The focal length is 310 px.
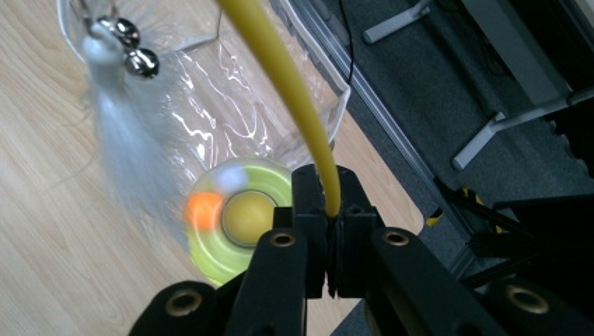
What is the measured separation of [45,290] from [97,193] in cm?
12.6

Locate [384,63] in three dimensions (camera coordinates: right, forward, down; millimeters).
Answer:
(446, 1538, -527)

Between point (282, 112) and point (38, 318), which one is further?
point (282, 112)

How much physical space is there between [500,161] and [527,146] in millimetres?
275

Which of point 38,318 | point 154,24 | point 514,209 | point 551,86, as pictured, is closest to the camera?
point 38,318

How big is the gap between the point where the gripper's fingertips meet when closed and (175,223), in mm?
374

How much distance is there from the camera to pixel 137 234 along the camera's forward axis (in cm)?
41.2

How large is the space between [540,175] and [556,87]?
637 millimetres

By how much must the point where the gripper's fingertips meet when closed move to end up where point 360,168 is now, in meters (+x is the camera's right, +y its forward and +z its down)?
(0.110, 0.454, -0.005)

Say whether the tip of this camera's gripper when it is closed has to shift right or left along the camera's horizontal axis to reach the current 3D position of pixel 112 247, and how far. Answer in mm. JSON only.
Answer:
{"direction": "left", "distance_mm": 251}

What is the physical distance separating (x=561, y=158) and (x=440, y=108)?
96.6 centimetres

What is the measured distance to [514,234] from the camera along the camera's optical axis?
1.293 m

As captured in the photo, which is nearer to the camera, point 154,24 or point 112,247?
point 112,247

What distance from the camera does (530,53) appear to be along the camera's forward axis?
4.522 feet

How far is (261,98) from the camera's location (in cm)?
52.0

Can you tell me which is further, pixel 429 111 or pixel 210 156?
pixel 429 111

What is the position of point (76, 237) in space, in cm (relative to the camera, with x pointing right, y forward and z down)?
(-28.2, 38.7, 8.9)

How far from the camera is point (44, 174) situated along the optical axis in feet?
1.276

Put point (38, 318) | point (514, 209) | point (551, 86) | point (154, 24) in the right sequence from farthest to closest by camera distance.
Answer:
point (551, 86) → point (514, 209) → point (154, 24) → point (38, 318)

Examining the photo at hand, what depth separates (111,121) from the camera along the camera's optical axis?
41.8 cm

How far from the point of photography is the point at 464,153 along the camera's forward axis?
1.566 metres

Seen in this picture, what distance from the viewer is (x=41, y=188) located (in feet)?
1.262

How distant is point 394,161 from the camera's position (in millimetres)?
1451

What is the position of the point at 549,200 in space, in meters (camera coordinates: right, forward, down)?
(0.958, 1.142, 0.126)

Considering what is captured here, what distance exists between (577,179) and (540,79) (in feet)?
3.081

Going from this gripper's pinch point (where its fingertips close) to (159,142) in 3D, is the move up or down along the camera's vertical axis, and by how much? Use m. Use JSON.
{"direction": "up", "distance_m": 0.044}
